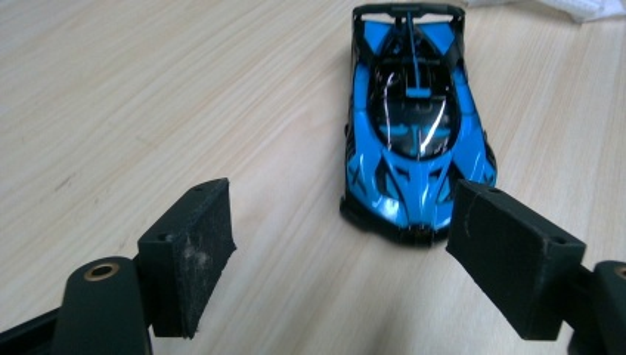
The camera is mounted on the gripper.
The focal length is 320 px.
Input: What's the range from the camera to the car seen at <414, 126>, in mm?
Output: About 153mm
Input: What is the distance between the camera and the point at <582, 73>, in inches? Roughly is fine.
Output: About 8in
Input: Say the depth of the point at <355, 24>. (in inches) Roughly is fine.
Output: About 8in
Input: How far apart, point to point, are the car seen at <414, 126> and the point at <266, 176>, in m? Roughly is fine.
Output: About 0.08m
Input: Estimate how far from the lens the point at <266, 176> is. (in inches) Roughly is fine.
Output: About 7in
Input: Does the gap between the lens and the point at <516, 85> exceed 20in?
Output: No
